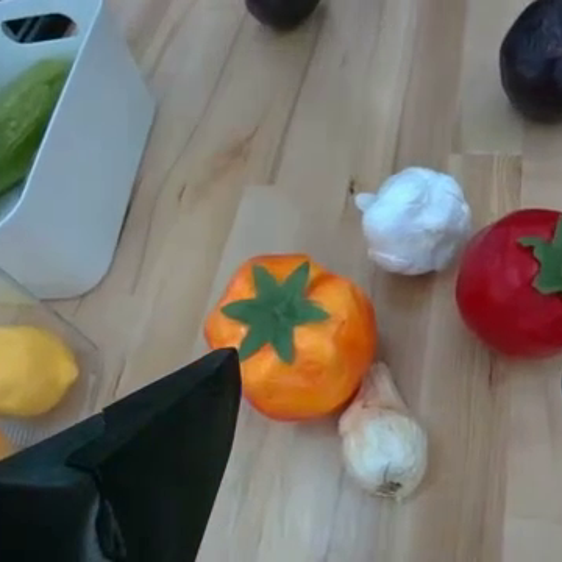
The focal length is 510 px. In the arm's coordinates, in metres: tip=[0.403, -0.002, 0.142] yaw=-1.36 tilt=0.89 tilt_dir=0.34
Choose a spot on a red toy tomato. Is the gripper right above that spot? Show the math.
Red toy tomato: pixel (534, 284)
Where the gripper would land: (429, 485)
Error right in the image ≈ 0.049 m
Error up in the image ≈ 0.062 m
Image right, in the arm's axes = (cos(yaw), sin(yaw)) = (cos(-1.36), sin(-1.36)) = (0.209, -0.978)
Image up, in the arm's axes = (-sin(yaw), cos(yaw)) = (0.978, 0.209)
Move = error right × image right + error up × image up = 0.049 × (0.209, -0.978) + 0.062 × (0.978, 0.209) = (0.071, -0.035) m
Goal = tip + move = (0.403, -0.002) + (0.071, -0.035) = (0.474, -0.037) m
Length of the move = √(0.071² + (-0.035)²) = 0.079 m
Lined up (within 0.02 m)? 0.079 ≥ 0.02, so no
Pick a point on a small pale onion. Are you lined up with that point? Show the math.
Small pale onion: pixel (383, 441)
Where the gripper would land: (429, 485)
Error right in the image ≈ -0.017 m
Error up in the image ≈ 0.013 m
Image right, in the arm's axes = (cos(yaw), sin(yaw)) = (cos(-1.36), sin(-1.36)) = (0.209, -0.978)
Image up, in the arm's axes = (-sin(yaw), cos(yaw)) = (0.978, 0.209)
Move = error right × image right + error up × image up = -0.017 × (0.209, -0.978) + 0.013 × (0.978, 0.209) = (0.009, 0.019) m
Goal = tip + move = (0.403, -0.002) + (0.009, 0.019) = (0.412, 0.017) m
Length of the move = √(0.009² + 0.019²) = 0.021 m
Lined up (within 0.02 m)? 0.021 ≥ 0.02, so no
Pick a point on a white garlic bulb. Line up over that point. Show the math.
White garlic bulb: pixel (414, 219)
Where the gripper would land: (429, 485)
Error right in the image ≈ 0.003 m
Error up in the image ≈ 0.115 m
Image right, in the arm's axes = (cos(yaw), sin(yaw)) = (cos(-1.36), sin(-1.36)) = (0.209, -0.978)
Image up, in the arm's axes = (-sin(yaw), cos(yaw)) = (0.978, 0.209)
Move = error right × image right + error up × image up = 0.003 × (0.209, -0.978) + 0.115 × (0.978, 0.209) = (0.113, 0.021) m
Goal = tip + move = (0.403, -0.002) + (0.113, 0.021) = (0.516, 0.019) m
Length of the move = √(0.113² + 0.021²) = 0.115 m
Already lined up (within 0.02 m)? 0.115 ≥ 0.02, so no
